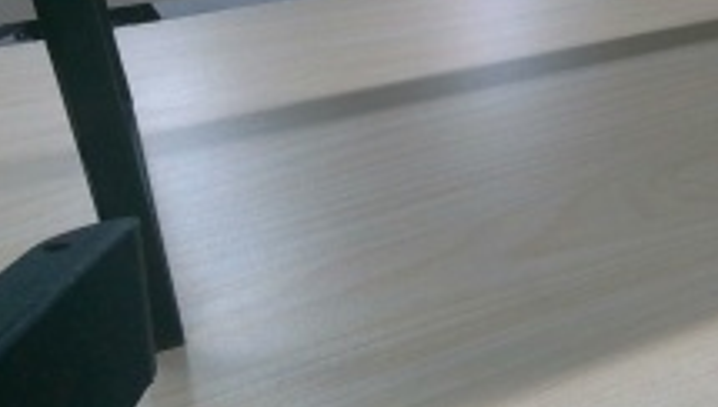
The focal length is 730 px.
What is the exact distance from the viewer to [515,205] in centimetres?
31.6

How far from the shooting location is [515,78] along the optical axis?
1.423 ft

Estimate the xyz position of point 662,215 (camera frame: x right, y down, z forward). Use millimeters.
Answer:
(131, 5, 302)

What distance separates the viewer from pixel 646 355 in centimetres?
23.5

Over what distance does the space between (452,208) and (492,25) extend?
247 millimetres

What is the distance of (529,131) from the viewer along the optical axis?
1.228 feet

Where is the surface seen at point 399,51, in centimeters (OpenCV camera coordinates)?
(2.8, -10.2, 48.2)

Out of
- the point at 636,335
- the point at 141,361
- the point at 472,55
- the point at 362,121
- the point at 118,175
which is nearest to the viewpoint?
the point at 141,361

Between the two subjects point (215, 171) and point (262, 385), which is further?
point (215, 171)

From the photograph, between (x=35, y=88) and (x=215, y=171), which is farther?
(x=35, y=88)

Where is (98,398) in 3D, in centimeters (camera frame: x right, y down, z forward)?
(-2.9, 2.2, 8.4)

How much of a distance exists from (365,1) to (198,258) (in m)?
0.346

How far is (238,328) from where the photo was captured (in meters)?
0.264

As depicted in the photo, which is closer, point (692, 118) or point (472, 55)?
point (692, 118)

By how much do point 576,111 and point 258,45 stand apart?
23.1 cm

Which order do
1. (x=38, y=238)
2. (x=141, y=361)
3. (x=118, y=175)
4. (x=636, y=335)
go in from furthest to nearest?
1. (x=38, y=238)
2. (x=636, y=335)
3. (x=118, y=175)
4. (x=141, y=361)

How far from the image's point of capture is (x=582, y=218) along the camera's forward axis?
0.305m

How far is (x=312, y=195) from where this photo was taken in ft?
1.103

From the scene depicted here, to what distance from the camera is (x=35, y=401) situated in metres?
0.073

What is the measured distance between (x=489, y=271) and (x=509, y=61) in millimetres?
216

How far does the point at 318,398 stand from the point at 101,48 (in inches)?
4.82

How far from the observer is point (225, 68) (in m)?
0.477

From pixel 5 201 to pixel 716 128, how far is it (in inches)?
14.03
